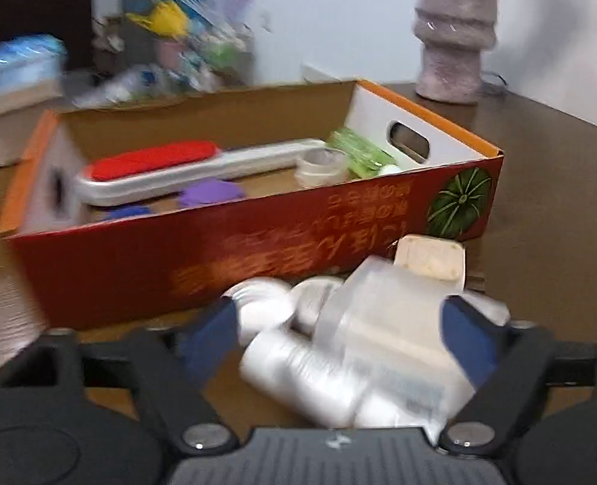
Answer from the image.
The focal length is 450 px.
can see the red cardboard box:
Y
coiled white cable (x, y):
not in this picture
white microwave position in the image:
not in this picture
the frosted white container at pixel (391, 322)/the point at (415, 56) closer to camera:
frosted white container at pixel (391, 322)
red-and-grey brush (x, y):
(174, 168)
